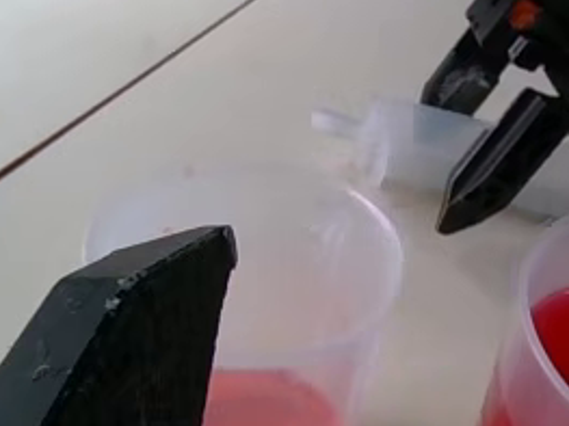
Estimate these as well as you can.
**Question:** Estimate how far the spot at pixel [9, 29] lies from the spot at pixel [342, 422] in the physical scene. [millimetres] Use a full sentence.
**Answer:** Between the spot at pixel [342, 422] and the spot at pixel [9, 29], the distance is 324 millimeters.

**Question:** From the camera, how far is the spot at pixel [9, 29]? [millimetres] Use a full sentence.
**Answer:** From where the picture was taken, the spot at pixel [9, 29] is about 468 millimeters away.

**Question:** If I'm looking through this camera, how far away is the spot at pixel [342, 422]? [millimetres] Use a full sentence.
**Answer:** The range from the camera to the spot at pixel [342, 422] is 225 millimeters.

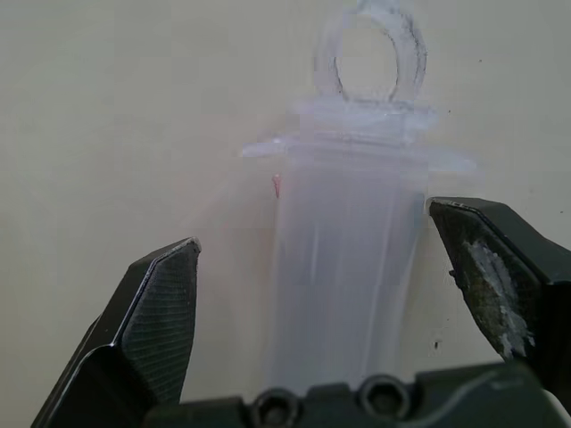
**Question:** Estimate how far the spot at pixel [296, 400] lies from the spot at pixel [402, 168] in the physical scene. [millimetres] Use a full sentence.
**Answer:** Between the spot at pixel [402, 168] and the spot at pixel [296, 400], the distance is 59 millimeters.

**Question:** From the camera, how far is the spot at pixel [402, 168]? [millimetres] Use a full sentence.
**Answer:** From where the picture was taken, the spot at pixel [402, 168] is about 89 millimeters away.

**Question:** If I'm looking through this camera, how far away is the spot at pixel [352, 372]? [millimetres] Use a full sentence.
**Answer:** The range from the camera to the spot at pixel [352, 372] is 95 millimeters.

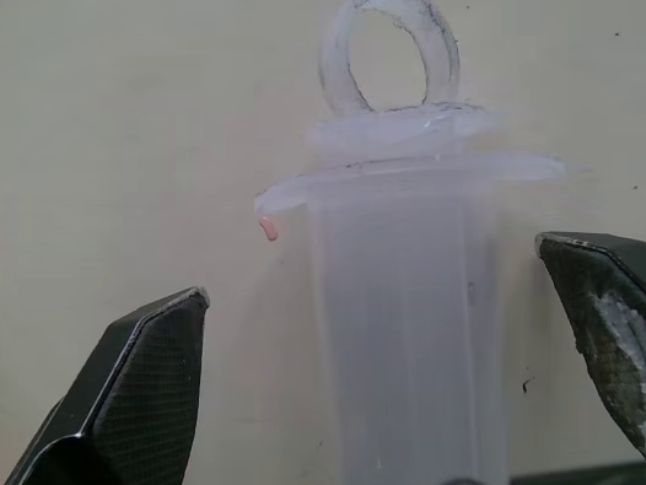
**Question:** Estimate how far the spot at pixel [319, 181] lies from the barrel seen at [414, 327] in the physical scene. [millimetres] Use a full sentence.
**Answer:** Between the barrel seen at [414, 327] and the spot at pixel [319, 181], the distance is 32 millimeters.

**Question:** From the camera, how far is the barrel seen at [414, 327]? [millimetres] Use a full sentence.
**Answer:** From where the picture was taken, the barrel seen at [414, 327] is about 90 millimeters away.

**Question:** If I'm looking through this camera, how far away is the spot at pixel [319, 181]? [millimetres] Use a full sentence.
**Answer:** The range from the camera to the spot at pixel [319, 181] is 91 millimeters.

